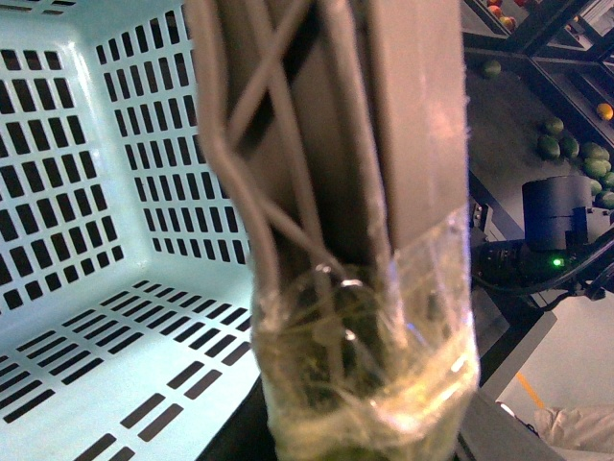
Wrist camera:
the surface at (43, 419) observed depth (cm) = 20.7
estimated depth of the surface at (104, 178) (cm) = 30.0
distance between the surface at (43, 419) and the surface at (36, 246) (cm) = 12.2
